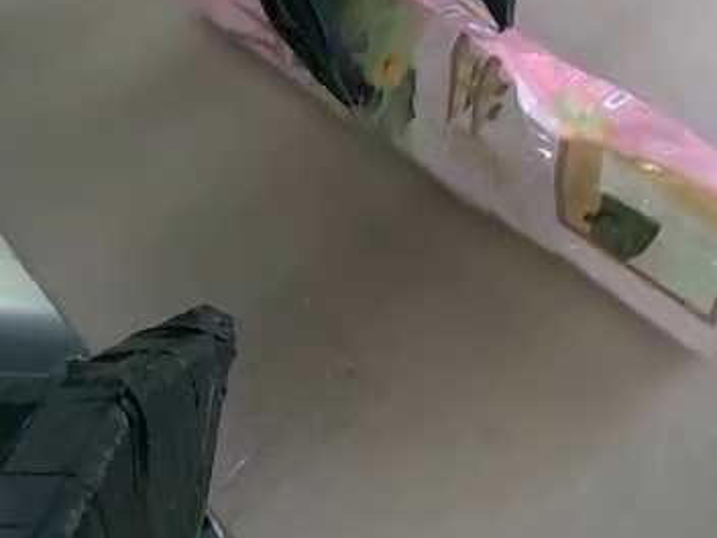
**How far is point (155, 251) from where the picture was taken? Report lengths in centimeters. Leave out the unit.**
31.5

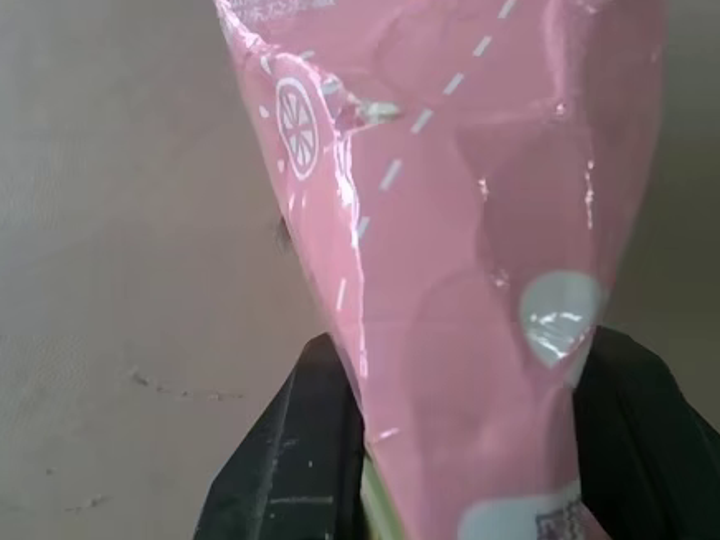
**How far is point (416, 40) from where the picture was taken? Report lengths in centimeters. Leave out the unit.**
7.4

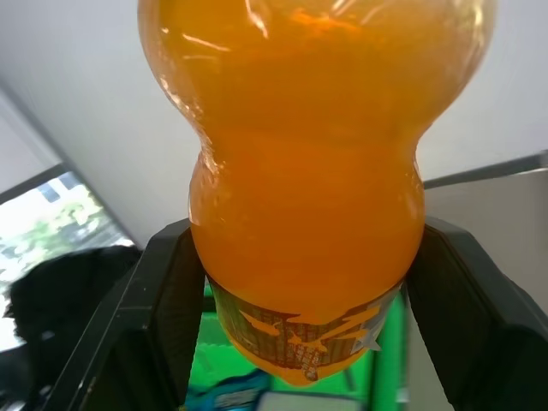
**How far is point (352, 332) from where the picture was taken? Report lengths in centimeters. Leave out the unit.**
7.8

